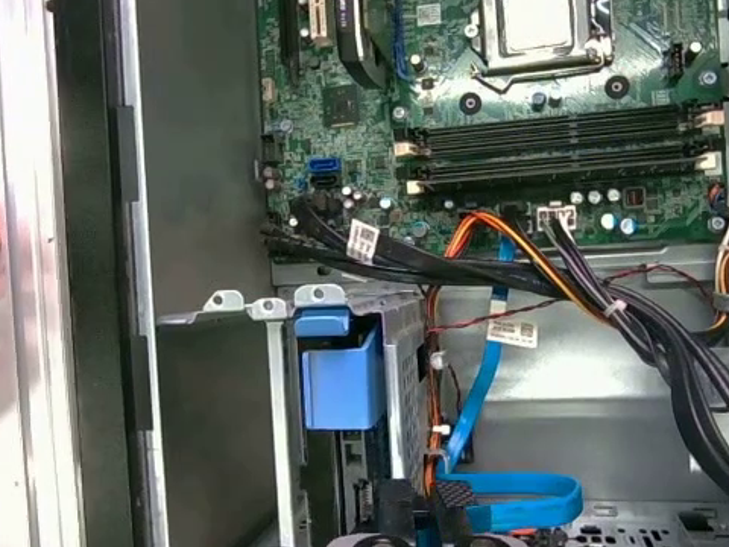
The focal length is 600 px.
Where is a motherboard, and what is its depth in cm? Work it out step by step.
Position in the image: (511, 58)
Edge pixels: (261, 77), (726, 77)
Size in the image = 726 - 261 = 465 px
Real size ≈ 24.8 cm
Distance = focal length × real size / size in the image = 600 × 24.8 / 465 = 32.0 cm
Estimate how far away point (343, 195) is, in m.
0.339
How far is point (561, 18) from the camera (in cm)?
31.0
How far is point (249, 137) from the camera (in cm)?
33.3
